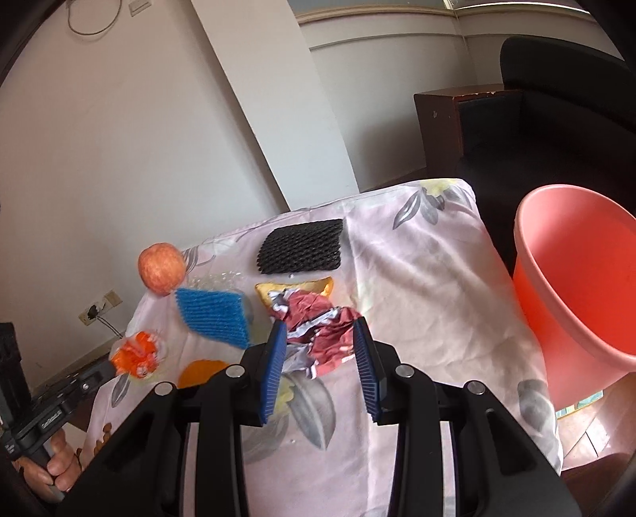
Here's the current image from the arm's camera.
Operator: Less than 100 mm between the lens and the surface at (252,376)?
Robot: yes
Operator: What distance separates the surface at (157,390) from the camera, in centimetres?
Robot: Roughly 6.2 cm.
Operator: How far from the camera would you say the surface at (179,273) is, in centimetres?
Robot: Estimated at 33.4 cm.
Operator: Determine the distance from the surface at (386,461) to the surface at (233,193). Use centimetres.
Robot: Approximately 95.6 cm.
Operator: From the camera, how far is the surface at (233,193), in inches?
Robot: About 35.2 in from the camera.
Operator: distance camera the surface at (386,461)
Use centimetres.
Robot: 11.1 cm.
